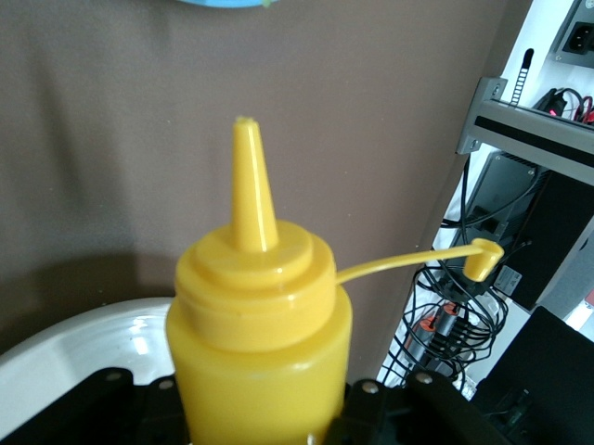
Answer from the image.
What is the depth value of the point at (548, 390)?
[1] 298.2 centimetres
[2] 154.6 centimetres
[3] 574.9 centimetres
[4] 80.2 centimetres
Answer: 4
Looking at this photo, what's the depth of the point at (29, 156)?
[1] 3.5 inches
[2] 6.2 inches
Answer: 2
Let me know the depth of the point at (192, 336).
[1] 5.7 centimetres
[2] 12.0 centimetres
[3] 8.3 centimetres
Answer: 3
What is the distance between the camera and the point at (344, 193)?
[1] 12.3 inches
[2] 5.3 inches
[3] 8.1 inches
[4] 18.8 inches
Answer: 1
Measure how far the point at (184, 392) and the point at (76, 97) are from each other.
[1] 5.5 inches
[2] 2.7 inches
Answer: 1
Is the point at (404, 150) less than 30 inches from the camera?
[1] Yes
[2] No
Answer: 1
